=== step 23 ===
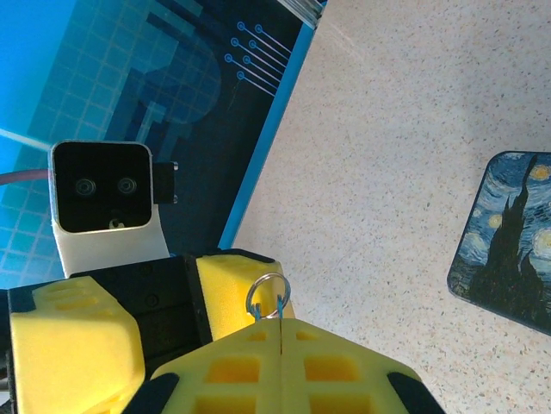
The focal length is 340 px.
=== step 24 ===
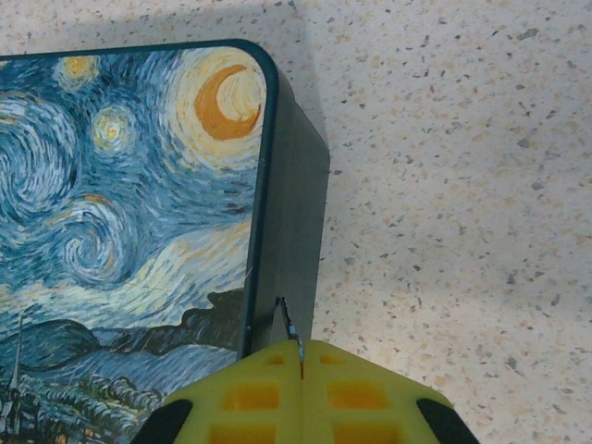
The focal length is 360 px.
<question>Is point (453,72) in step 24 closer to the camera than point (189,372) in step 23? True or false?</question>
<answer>False</answer>
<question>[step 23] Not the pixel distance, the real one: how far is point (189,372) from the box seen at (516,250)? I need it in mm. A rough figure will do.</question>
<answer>271mm</answer>
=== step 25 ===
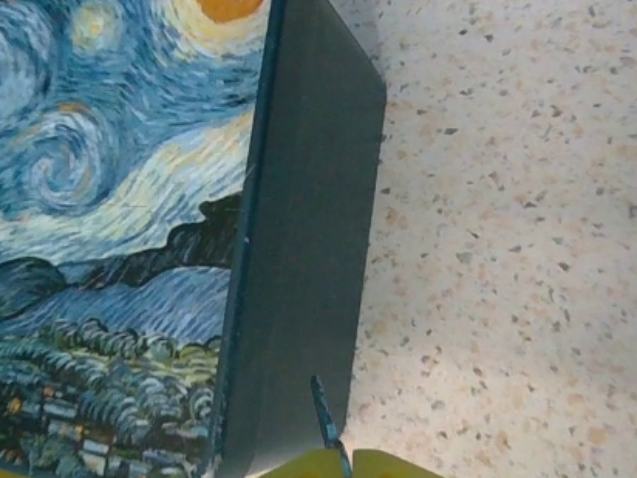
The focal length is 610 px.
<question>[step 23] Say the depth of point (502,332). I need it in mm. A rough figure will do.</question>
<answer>305mm</answer>
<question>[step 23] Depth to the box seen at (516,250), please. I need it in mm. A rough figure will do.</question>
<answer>251mm</answer>
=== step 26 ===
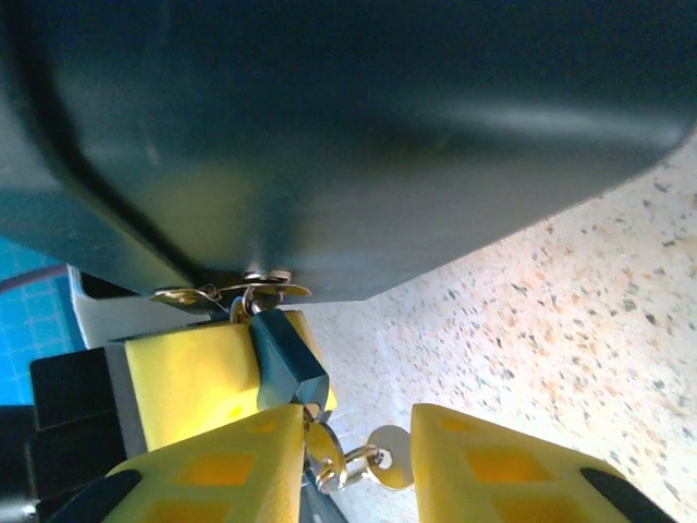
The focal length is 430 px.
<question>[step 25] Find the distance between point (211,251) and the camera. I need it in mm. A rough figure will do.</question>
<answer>122mm</answer>
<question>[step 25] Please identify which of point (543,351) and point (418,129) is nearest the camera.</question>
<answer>Point (543,351)</answer>
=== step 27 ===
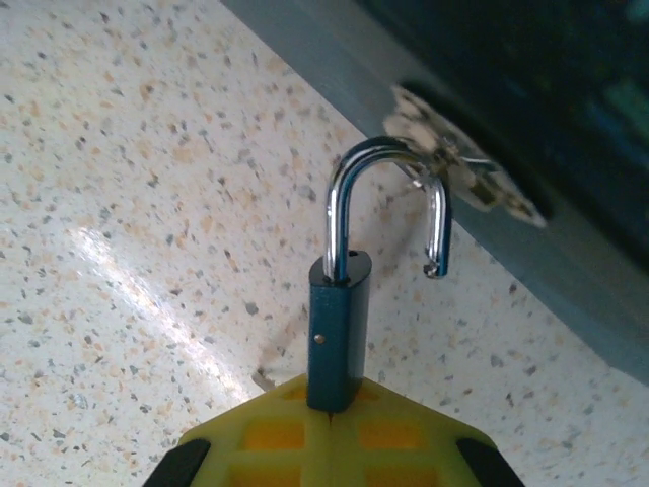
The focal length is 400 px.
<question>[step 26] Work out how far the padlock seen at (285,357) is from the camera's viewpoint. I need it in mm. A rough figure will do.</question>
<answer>93mm</answer>
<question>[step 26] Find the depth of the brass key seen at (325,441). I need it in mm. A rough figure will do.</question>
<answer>92mm</answer>
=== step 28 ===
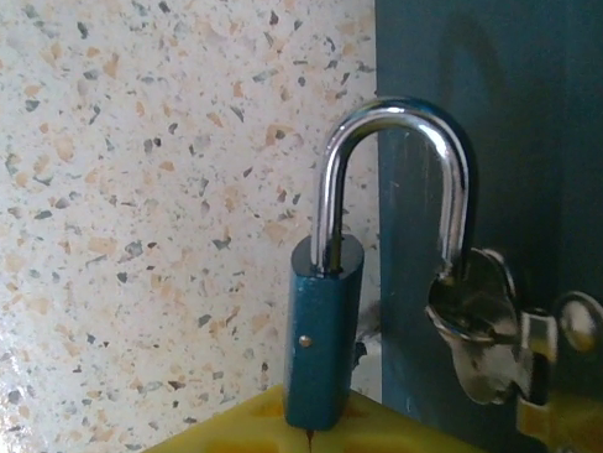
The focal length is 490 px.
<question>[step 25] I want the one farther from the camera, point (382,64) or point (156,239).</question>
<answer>Point (382,64)</answer>
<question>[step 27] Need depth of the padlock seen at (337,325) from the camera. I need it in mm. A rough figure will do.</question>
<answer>68mm</answer>
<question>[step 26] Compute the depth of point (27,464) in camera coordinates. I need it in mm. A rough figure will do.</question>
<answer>133mm</answer>
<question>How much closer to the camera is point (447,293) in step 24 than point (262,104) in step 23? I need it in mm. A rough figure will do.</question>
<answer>644mm</answer>
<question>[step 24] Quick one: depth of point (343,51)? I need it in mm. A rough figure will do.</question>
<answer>164mm</answer>
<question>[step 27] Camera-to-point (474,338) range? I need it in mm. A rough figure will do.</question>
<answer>111mm</answer>
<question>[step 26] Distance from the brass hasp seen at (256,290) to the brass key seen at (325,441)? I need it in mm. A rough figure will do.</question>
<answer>39mm</answer>
